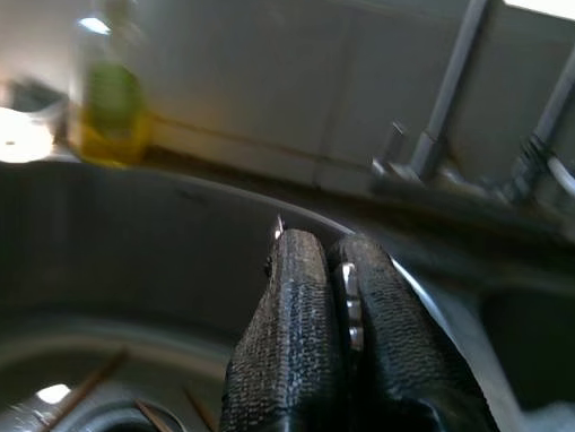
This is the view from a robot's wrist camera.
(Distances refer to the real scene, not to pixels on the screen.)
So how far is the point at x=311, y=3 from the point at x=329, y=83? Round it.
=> 7 centimeters
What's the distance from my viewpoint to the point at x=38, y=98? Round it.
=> 47 centimeters
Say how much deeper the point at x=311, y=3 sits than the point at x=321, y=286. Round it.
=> 35 centimeters
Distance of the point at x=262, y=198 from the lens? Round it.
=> 45 centimeters
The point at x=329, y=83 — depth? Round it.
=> 45 centimeters
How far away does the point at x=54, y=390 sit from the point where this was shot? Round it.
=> 43 centimeters
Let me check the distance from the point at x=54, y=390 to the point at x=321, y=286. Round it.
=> 45 centimeters
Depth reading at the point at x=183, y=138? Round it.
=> 49 centimeters
